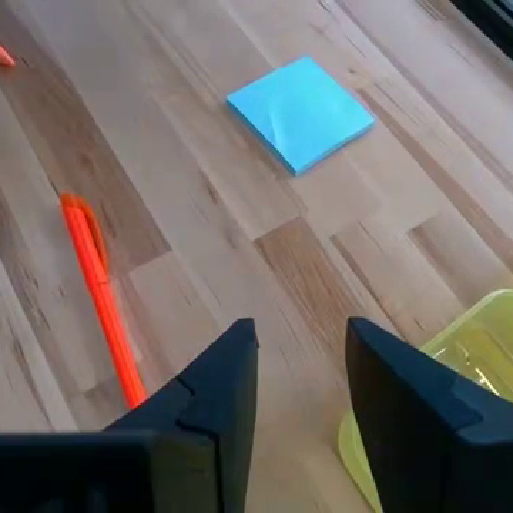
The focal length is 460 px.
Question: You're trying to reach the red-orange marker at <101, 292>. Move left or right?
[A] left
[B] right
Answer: A

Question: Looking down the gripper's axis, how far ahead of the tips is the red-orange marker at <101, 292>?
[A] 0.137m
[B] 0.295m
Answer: A

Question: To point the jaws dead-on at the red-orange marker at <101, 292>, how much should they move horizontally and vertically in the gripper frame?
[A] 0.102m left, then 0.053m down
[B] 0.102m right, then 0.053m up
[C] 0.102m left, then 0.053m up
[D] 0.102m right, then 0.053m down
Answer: A

